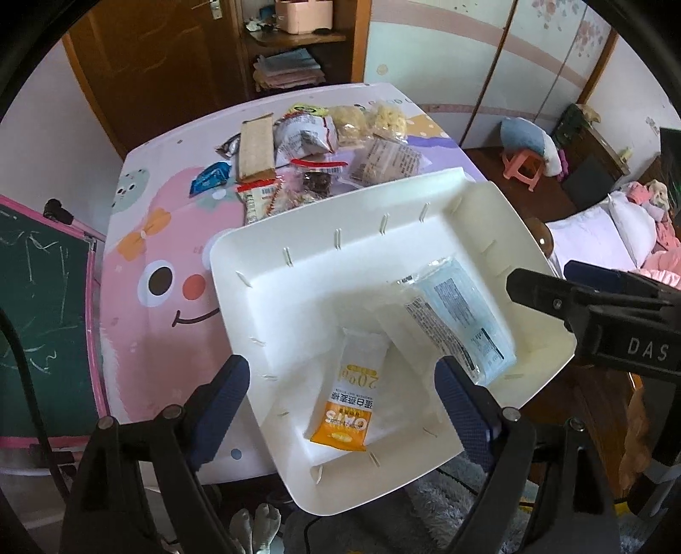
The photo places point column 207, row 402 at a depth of 7.7 centimetres.
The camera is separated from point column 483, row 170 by 136.5 centimetres.
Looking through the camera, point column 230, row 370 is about 9.7 centimetres away.
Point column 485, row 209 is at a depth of 28.1 centimetres.
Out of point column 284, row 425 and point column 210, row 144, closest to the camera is point column 284, row 425.
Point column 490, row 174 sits 135.6 centimetres from the camera.
